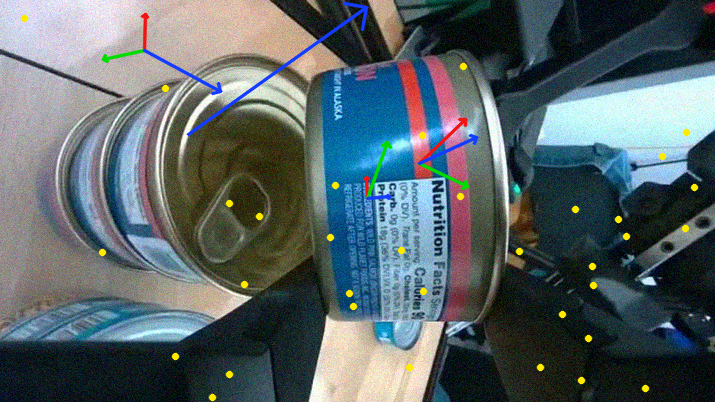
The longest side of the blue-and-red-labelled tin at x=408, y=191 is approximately 0.067 m.
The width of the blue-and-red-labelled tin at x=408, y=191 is 0.044 m.
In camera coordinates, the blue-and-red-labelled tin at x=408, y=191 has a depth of 0.079 m.
